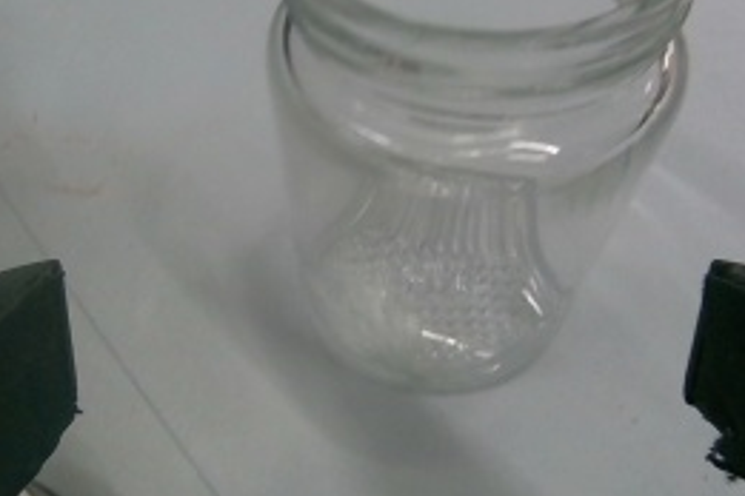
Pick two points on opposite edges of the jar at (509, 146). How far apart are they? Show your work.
Real size ≈ 12.1 cm
Opposite edges: (284, 146), (655, 146)
Apparent size = 655 − 284 = 371 px
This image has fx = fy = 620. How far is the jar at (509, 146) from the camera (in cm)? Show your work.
Depth = focal length × real size ÷ apparent size = 620 × 12.1 ÷ 371 = 20.2 cm
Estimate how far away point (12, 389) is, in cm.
7.1
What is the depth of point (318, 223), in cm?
19.0
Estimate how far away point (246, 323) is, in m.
0.171
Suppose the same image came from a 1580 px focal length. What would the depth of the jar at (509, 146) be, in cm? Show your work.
Depth = focal length × real size ÷ apparent size = 1580 × 12.1 ÷ 371 = 51.5 cm
